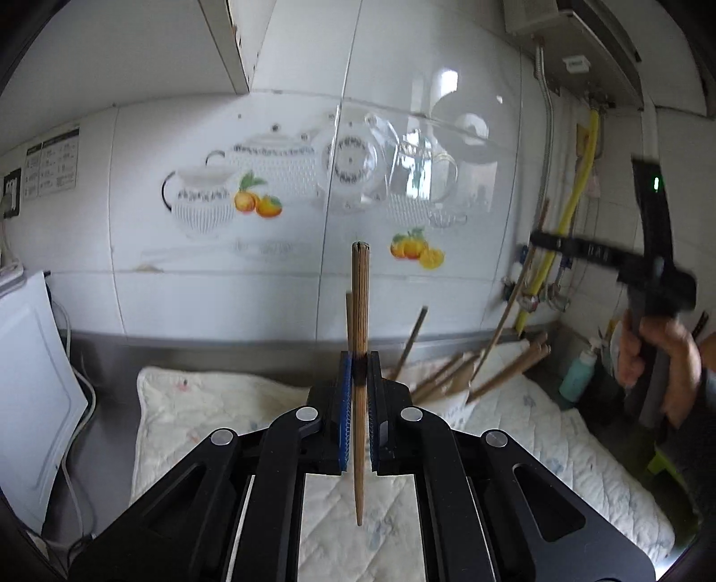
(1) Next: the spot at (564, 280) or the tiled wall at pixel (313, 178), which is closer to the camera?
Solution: tiled wall at pixel (313, 178)
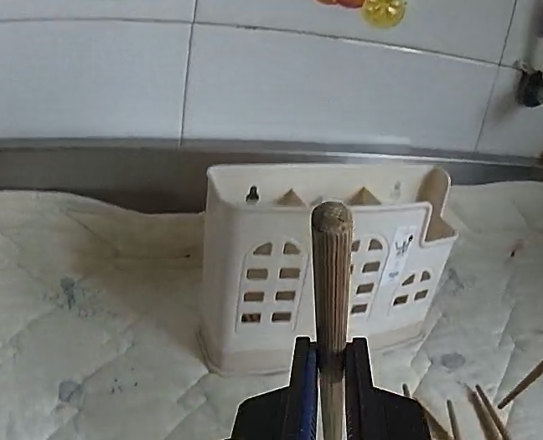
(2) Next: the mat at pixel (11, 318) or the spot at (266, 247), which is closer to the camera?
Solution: spot at (266, 247)
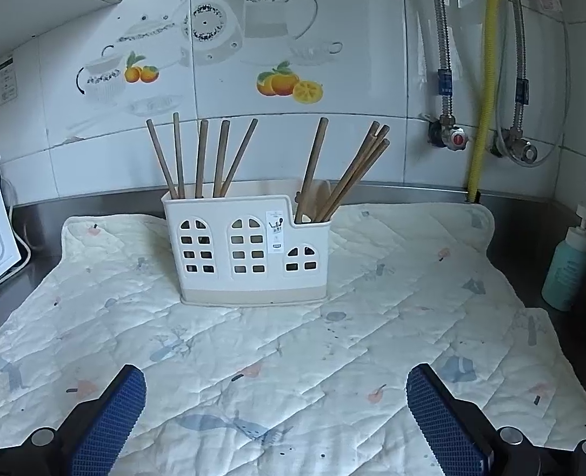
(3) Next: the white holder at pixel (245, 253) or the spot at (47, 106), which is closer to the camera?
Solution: white holder at pixel (245, 253)
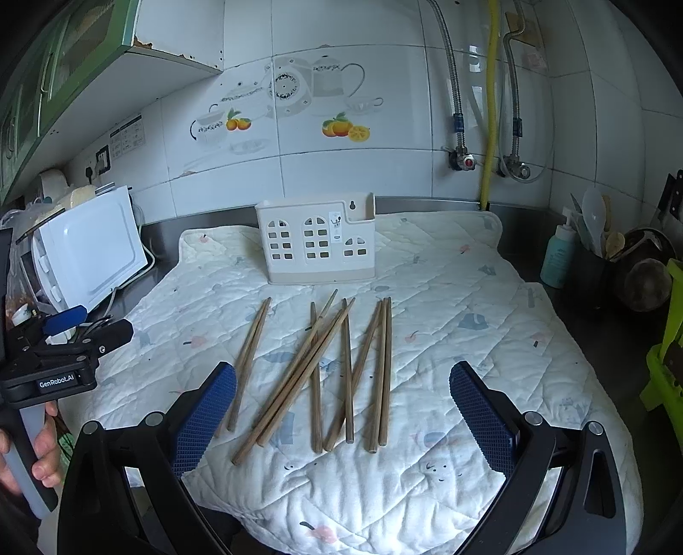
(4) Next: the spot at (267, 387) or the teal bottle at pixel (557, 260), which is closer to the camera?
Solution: spot at (267, 387)
